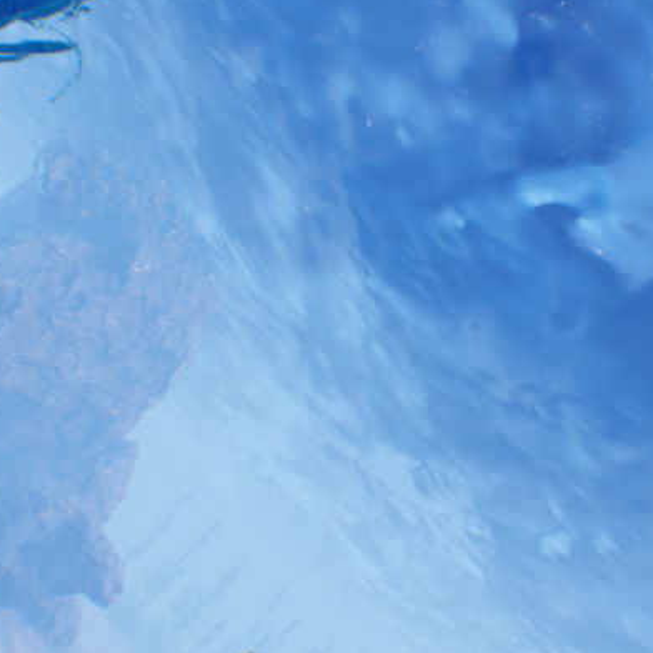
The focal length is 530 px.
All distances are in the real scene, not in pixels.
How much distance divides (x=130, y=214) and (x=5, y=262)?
199 inches

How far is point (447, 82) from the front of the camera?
33.1 ft

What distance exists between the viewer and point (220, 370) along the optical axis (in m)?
33.6

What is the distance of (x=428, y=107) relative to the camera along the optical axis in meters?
10.8

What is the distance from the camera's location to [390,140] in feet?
39.6

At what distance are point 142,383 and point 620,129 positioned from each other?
19.3 metres

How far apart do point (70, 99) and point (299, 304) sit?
14.0 meters

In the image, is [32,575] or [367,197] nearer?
[367,197]

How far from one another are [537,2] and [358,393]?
15.5 meters

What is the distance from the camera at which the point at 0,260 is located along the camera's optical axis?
18.0 m

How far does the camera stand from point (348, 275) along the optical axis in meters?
16.7

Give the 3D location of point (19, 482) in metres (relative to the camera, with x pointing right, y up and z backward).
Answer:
(-9.78, -5.02, -18.18)

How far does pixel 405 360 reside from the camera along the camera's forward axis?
17278mm

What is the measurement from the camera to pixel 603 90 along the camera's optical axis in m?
8.10

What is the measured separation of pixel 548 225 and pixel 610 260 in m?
1.36

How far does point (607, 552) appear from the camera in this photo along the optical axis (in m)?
15.5

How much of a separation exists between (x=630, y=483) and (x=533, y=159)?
8.81m

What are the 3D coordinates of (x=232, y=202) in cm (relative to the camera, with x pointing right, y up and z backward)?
(-324, 440, -1933)

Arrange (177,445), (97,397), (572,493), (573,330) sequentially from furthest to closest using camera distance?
(177,445) → (97,397) → (572,493) → (573,330)

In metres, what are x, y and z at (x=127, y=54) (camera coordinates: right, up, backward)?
(-6.49, 9.03, -18.39)

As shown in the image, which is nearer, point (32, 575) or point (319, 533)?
point (32, 575)

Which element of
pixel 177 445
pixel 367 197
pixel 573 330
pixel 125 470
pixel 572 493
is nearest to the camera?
pixel 573 330

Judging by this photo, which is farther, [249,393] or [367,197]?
[249,393]
